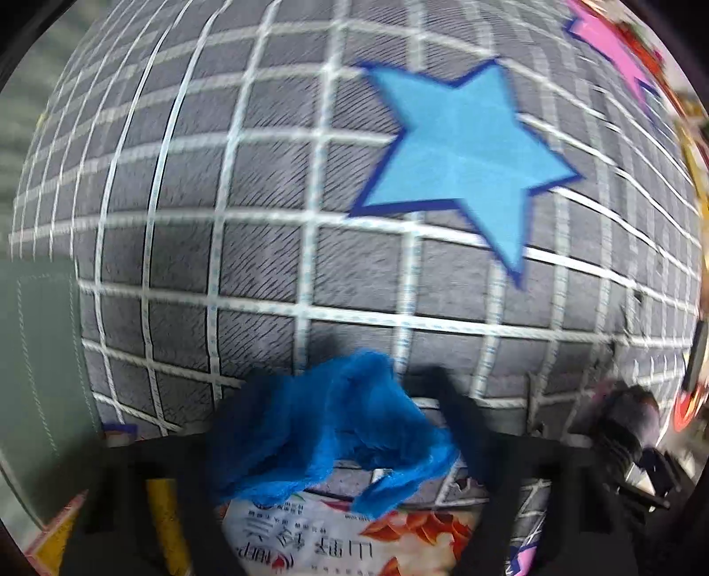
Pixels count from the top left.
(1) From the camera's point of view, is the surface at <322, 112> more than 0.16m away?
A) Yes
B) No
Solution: B
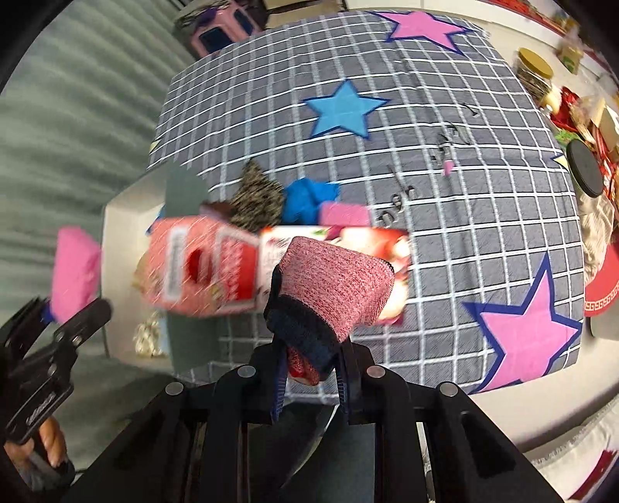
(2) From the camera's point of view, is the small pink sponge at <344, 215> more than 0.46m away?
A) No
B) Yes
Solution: A
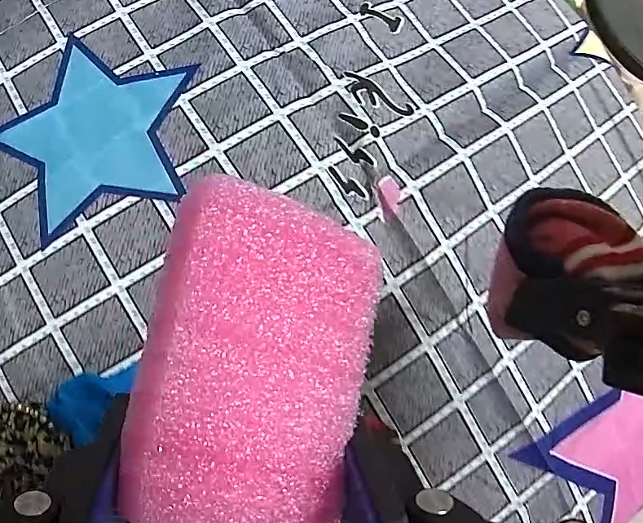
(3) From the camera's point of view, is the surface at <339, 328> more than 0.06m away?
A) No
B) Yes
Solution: B
